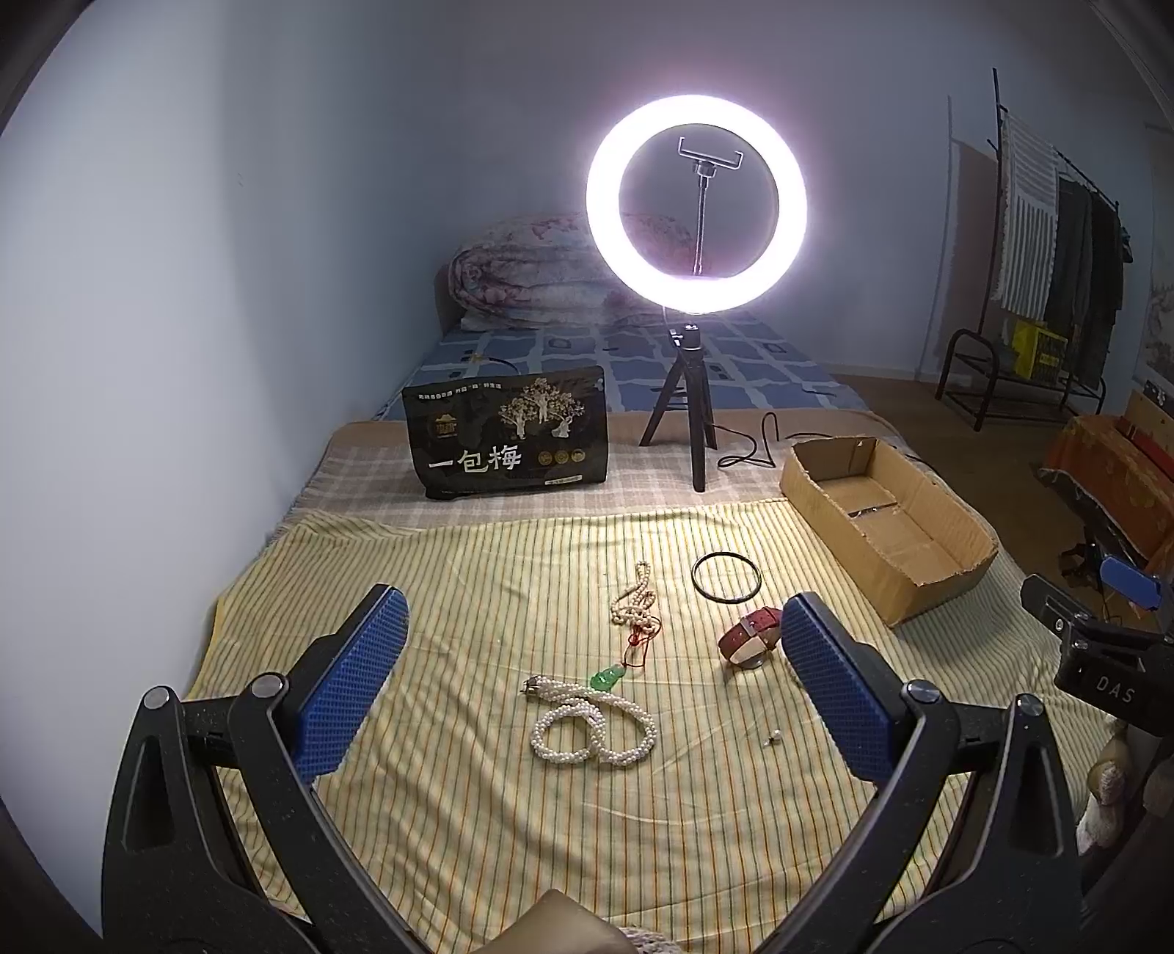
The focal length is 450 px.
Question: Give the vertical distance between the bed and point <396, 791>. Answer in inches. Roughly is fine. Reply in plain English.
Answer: Its height is 0 inches.

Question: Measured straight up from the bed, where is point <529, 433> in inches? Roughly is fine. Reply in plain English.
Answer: Its height is 3 inches.

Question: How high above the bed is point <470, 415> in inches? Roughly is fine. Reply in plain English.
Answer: It's 4 inches up.

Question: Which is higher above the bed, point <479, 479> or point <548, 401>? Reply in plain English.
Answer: It's point <548, 401>.

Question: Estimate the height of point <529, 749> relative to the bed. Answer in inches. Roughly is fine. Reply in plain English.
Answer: Its height is 0 inches.

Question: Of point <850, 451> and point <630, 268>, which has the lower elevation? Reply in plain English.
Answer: It's point <850, 451>.

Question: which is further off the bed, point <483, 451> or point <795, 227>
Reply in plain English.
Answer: Point <795, 227> is higher.

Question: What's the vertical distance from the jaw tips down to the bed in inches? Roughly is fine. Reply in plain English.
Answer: The drop is 9 inches.

